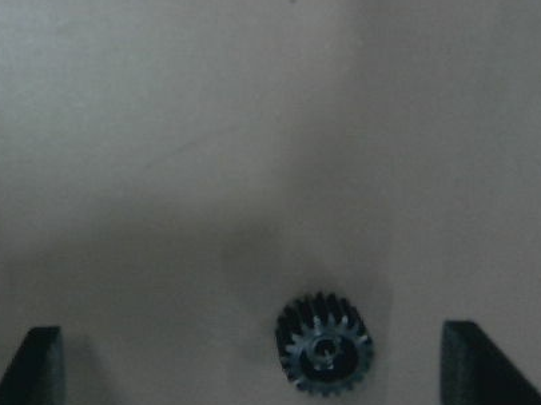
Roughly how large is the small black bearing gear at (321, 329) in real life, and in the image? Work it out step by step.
True size ≈ 2.3 cm
Edges: (314, 295), (335, 393)
Apparent size = √((335 − 314)² + (393 − 295)²) = 100 px
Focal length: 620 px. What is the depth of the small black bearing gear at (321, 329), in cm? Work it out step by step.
Distance = focal length × true size / apparent size = 620 × 2.3 / 100 = 14.3 cm
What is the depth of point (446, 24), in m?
0.137
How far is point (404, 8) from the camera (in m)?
0.136
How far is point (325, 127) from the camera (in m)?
0.142
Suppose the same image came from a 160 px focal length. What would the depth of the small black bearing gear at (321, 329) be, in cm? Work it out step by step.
Distance = focal length × true size / apparent size = 160 × 2.3 / 100 = 3.7 cm
